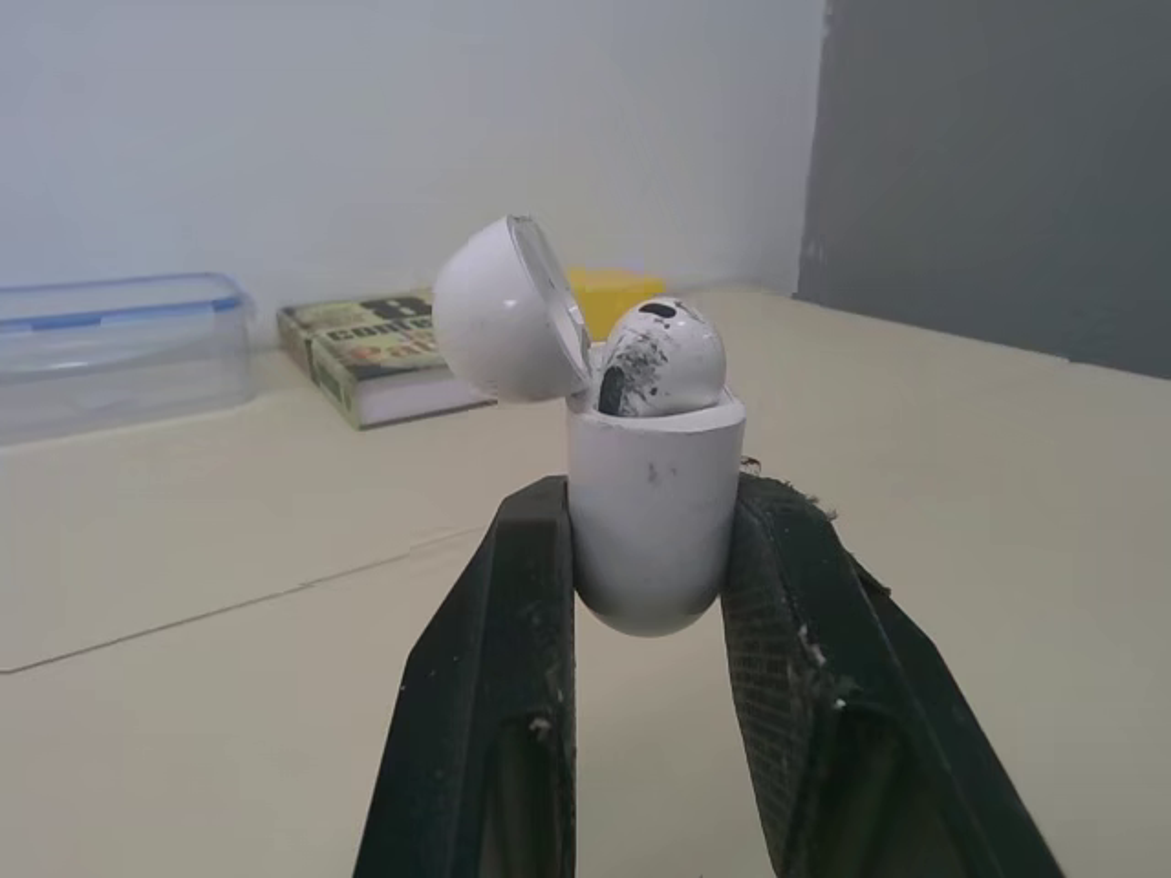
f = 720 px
Q1. Need depth of the lid at (x=498, y=311) from the camera. (in cm)
A1. 7.2

Q2. How wide do my fingers need to spread to hold the lid at (x=498, y=311) (cm)?
A2. 1.6

Q3. Can you tell how far the earbud case at (x=654, y=503) is from the camera (cm)?
A3. 7.7

